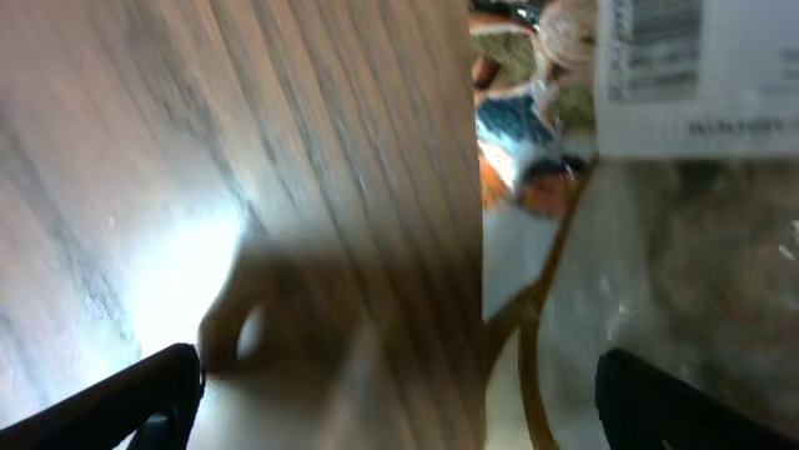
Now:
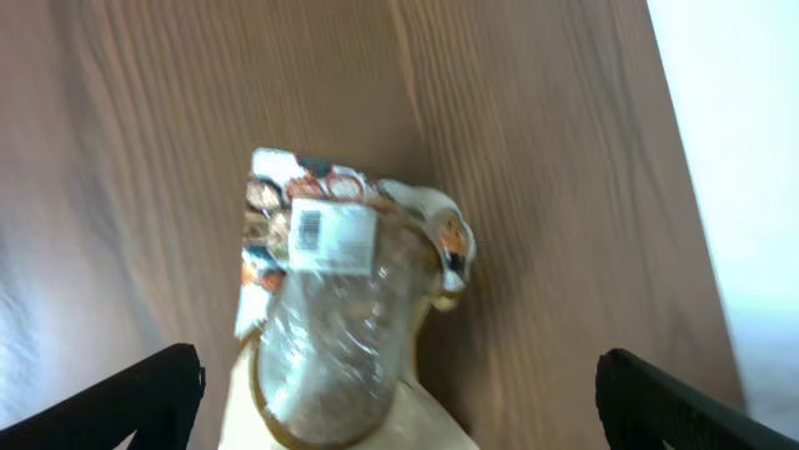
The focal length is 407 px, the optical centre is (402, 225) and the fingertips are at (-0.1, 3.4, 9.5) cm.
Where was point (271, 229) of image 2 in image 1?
[540, 57]
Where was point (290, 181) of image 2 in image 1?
out of view
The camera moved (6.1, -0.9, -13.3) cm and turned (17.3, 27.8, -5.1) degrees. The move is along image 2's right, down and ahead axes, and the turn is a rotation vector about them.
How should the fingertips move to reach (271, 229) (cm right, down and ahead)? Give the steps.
In image 1: (540, 57)
Lens distortion: small
With the camera's turn undone = (540, 57) rotated by (-17.3, -27.8, 5.1) degrees = (341, 197)
Disparity in x = 341 − 271 = 70 px
Pixels from centre = 341 − 402 = -61 px
Depth = (focal length × move right − pixels from centre × move ahead) / disparity = (407 × 6.1 − (-61) × (-13.3)) / 70 = (2482.7 − 811.3) / 70 = 1671.4 / 70 = 23.9 cm
Right of the camera = (x − centre x) × depth / focal length = (271 − 402) × 23.9 / 407 = -7.7 cm
Down from the camera = (y − centre y) × depth / focal length = (229 − 225) × 23.9 / 407 = 0.2 cm
From the fingertips = (right, down, depth) − fingertips = (-7.7, 0.2, 23.9) − (-0.1, 3.4, 9.5) = (-7.6, -3.2, 14.4) cm
Would the fingertips close on that exact spot? no
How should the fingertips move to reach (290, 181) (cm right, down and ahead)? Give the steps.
In image 1: out of view, so can't triangulate
Estimated depth ≈ 24.3 cm
Right of the camera = (x − centre x) × depth / focal length = (290 − 402) × 24.3 / 407 = -6.7 cm
Down from the camera = (y − centre y) × depth / focal length = (181 − 225) × 24.3 / 407 = -2.6 cm
From the fingertips = (right, down, depth) − fingertips = (-6.7, -2.6, 24.3) − (-0.1, 3.4, 9.5) = (-6.6, -6.0, 14.8) cm
Would the fingertips close on that exact spot? no
